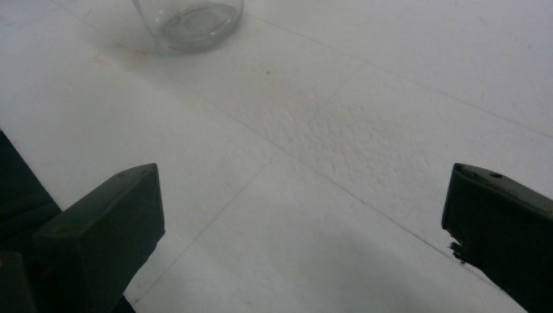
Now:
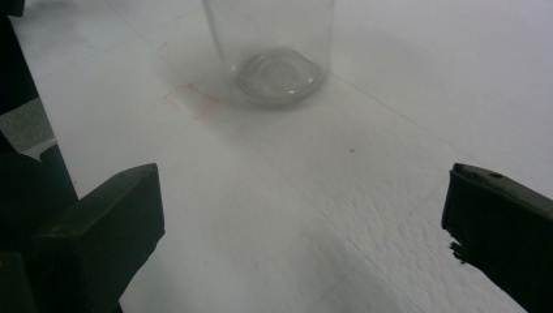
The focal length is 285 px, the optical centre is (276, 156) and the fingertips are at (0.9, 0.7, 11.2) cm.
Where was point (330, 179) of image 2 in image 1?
[250, 98]
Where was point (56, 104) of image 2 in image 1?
out of view
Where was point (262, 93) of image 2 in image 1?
[186, 39]
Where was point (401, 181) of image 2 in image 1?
[309, 90]
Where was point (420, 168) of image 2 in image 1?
[326, 77]
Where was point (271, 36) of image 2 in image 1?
out of view
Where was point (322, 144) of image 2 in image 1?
[242, 72]
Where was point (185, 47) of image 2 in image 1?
[110, 12]
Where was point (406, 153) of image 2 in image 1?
[314, 67]
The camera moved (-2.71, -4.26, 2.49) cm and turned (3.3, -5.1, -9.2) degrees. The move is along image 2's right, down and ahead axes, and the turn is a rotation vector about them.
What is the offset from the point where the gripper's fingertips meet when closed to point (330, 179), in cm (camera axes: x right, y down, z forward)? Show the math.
In image 1: (250, 98)
Lens distortion: small
With the camera's turn undone = (250, 98) rotated by (-3.3, 5.1, 9.2) degrees = (284, 114)
Disparity in y = 114 - 179 = -65 px
Pixels from centre = 114 - 156 = -42 px
Depth = (focal length * move down - pixels from centre * move ahead) / disparity = (285 * (-4.26) - (-42) * 2.49) / (-65) = (-1214.1 - (-104.58)) / (-65) = -1109.52 / (-65) = 17.1 cm
Right of the camera = (x - centre x) * depth / focal length = (330 - 276) * 17.1 / 285 = 3.2 cm
Down from the camera = (y - centre y) * depth / focal length = (179 - 156) * 17.1 / 285 = 1.4 cm
Offset = (right, down, depth) - fingertips = (3.2, 1.4, 17.1) - (0.9, 0.7, 11.2) = (2.3, 0.7, 5.9) cm
Would closing now pinch that exact spot? no
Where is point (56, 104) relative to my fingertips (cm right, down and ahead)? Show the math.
In image 1: out of view, so can't triangulate
Depth ≈ 24.0 cm
Right of the camera ≈ -18.7 cm
Down from the camera ≈ -4.4 cm
Offset = (right, down, depth) - fingertips = (-18.7, -4.4, 24.0) - (0.9, 0.7, 11.2) = (-19.6, -5.1, 12.8) cm
Would closing now pinch that exact spot? no
